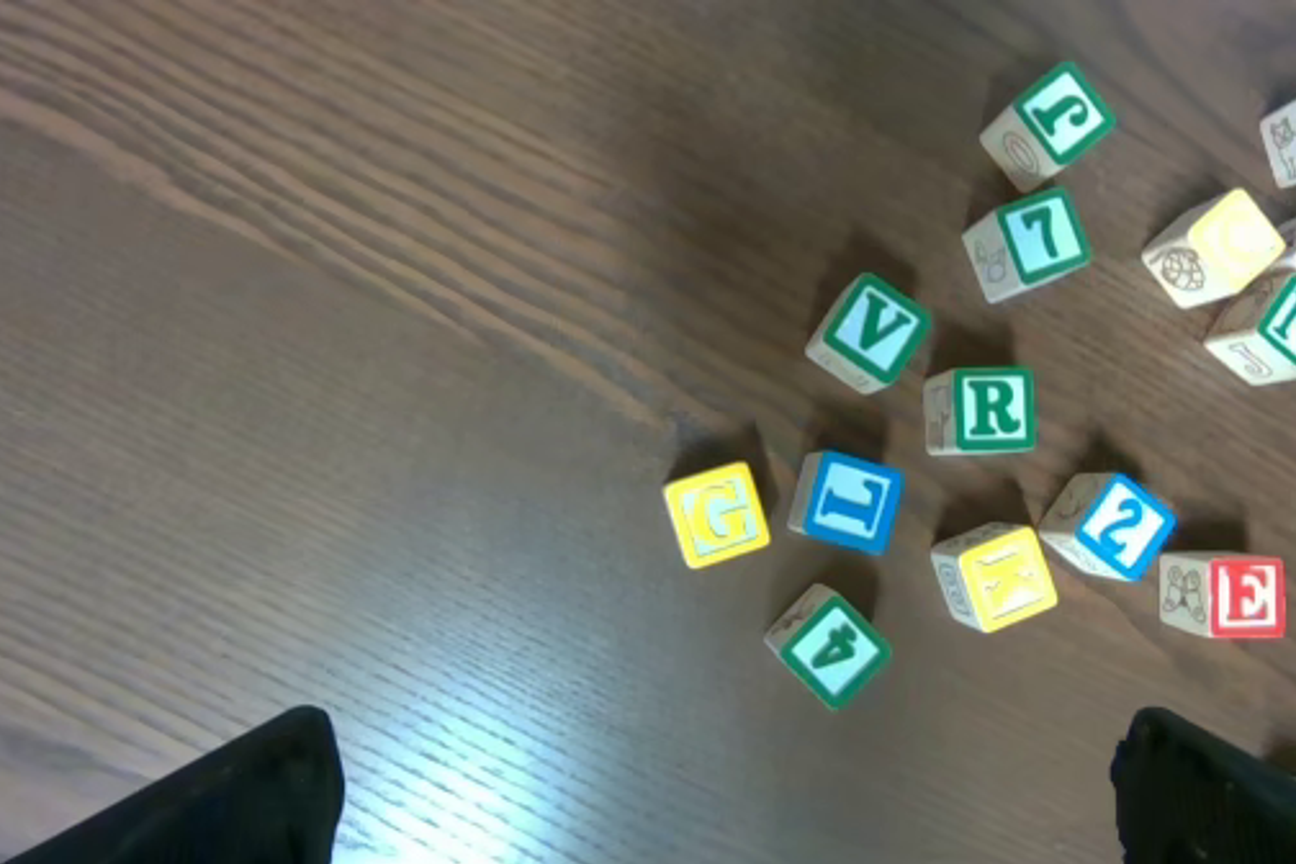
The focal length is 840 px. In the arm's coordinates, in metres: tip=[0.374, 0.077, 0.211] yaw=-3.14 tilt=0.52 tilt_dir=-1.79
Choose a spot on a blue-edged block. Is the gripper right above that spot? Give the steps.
Blue-edged block: at (849, 489)
Where the gripper would land: (645, 583)
Error right in the image ~ 0.068 m
Error up in the image ~ 0.035 m
Image right, in the arm's axes = (cos(yaw), sin(yaw)) = (cos(-3.14), sin(-3.14)) = (-1.000, -0.002)
Image up, in the arm's axes = (-sin(yaw), cos(yaw)) = (0.002, -1.000)
Move = error right * image right + error up * image up = 0.068 * (-1.000, -0.002) + 0.035 * (0.002, -1.000) = (-0.068, -0.035) m
Target = tip + move = (0.374, 0.077) + (-0.068, -0.035) = (0.306, 0.042) m
Distance to move = sqrt((-0.068)**2 + (-0.035)**2) = 0.076 m
Lined up (within 0.02 m)? 0.076 >= 0.02, so no
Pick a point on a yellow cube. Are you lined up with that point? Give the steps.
Yellow cube: at (711, 500)
Where the gripper would land: (645, 583)
Error right in the image ~ 0.020 m
Error up in the image ~ 0.031 m
Image right, in the arm's axes = (cos(yaw), sin(yaw)) = (cos(-3.14), sin(-3.14)) = (-1.000, -0.002)
Image up, in the arm's axes = (-sin(yaw), cos(yaw)) = (0.002, -1.000)
Move = error right * image right + error up * image up = 0.020 * (-1.000, -0.002) + 0.031 * (0.002, -1.000) = (-0.020, -0.031) m
Target = tip + move = (0.374, 0.077) + (-0.020, -0.031) = (0.354, 0.046) m
Distance to move = sqrt((-0.020)**2 + (-0.031)**2) = 0.037 m
Lined up (within 0.02 m)? 0.037 >= 0.02, so no
